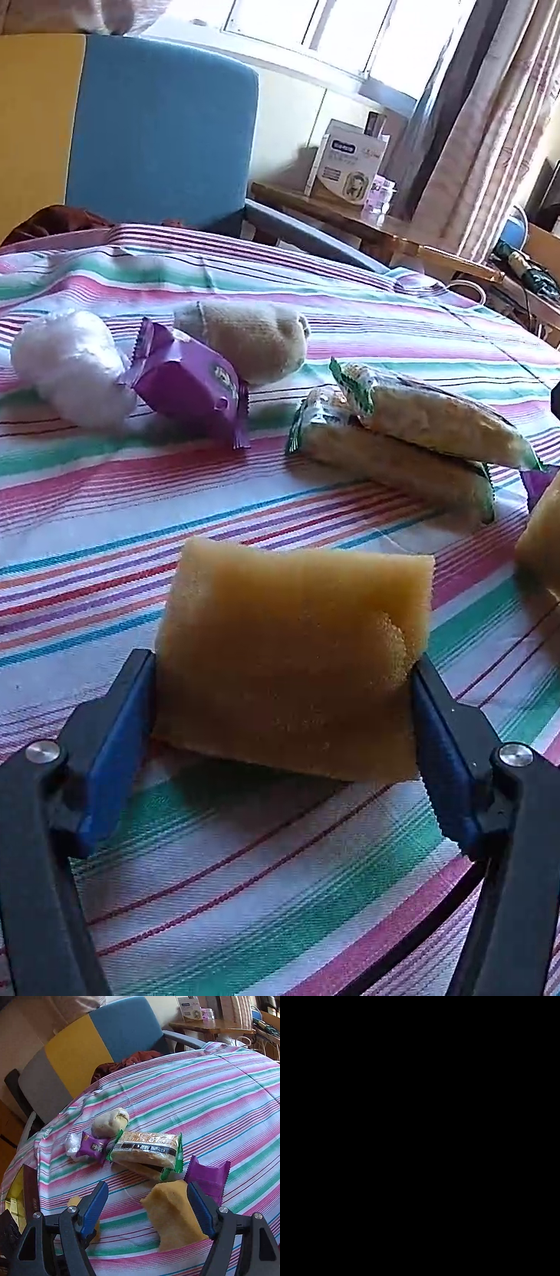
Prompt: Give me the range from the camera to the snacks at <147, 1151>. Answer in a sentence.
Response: The camera is 16.8 cm from the snacks at <147, 1151>.

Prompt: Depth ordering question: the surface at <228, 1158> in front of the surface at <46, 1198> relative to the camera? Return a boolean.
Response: True

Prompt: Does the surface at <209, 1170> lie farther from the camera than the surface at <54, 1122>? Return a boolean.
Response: False

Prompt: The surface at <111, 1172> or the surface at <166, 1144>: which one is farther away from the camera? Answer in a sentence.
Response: I'd go with the surface at <111, 1172>.

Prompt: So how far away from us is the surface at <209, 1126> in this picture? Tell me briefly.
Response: Depth: 20.6 cm.

